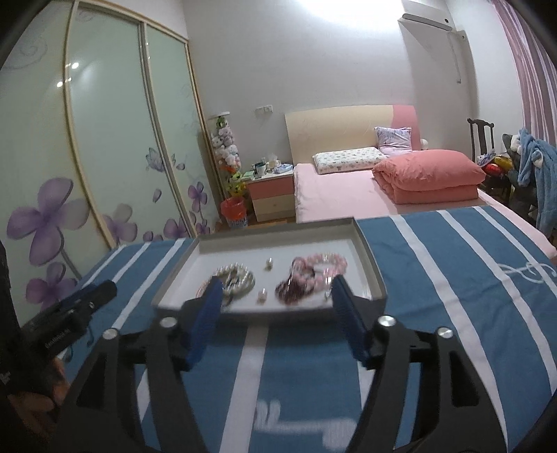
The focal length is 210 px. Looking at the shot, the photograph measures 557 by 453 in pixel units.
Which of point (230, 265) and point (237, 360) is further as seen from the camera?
point (230, 265)

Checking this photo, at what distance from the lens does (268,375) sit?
0.626 ft

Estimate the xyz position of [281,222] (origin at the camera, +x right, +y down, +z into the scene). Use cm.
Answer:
(3.9, -5.3, 214.0)

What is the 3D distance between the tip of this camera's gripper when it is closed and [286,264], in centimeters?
23.2

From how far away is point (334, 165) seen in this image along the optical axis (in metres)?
1.752

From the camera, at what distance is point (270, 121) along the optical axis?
2072 millimetres

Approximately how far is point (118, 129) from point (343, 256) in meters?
1.411

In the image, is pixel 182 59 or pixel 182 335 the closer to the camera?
pixel 182 335

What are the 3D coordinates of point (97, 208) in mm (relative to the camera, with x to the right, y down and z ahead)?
(-884, -93, 773)

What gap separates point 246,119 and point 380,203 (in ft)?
5.438

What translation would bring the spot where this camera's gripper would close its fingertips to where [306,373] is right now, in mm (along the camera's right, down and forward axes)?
(29, 117, 56)

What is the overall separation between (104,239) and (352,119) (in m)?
2.304

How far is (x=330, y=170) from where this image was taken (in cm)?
178.2

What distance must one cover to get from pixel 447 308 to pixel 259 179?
1.965 metres

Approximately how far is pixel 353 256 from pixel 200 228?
176.1cm

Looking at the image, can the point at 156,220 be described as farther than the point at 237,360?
Yes

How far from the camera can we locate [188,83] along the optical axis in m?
1.758

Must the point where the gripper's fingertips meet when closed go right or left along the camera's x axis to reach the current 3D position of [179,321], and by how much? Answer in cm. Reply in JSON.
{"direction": "left", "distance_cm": 4.0}

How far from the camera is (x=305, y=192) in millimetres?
1512

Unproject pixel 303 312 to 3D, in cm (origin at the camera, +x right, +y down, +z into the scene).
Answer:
(2.9, 9.6, 22.9)

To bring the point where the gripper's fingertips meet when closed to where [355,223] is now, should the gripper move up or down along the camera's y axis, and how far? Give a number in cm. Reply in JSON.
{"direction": "up", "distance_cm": 4.4}

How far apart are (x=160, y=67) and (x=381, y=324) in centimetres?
213.0

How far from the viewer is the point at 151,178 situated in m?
1.303

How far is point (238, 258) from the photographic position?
1.321ft

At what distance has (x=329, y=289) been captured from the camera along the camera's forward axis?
0.289 metres

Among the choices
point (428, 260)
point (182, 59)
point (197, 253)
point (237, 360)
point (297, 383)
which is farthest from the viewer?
point (182, 59)

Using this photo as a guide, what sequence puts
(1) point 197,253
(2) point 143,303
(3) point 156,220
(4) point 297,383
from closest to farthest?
(4) point 297,383 < (2) point 143,303 < (1) point 197,253 < (3) point 156,220
